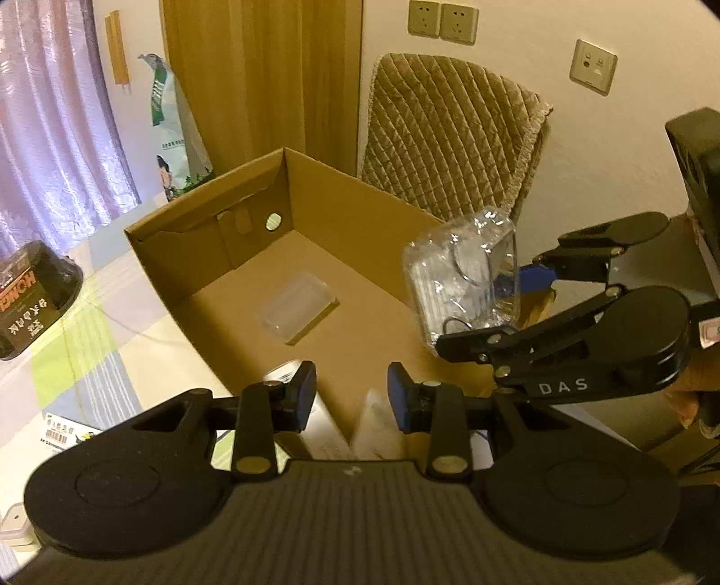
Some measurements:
what is distance of the open cardboard box seen at (202, 202) to the camera
Answer in cm. Just the number. 32.4
Give a pixel on a quilted chair, and its distance along the optical axis in cm. (450, 135), 64.3 cm
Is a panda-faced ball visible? No
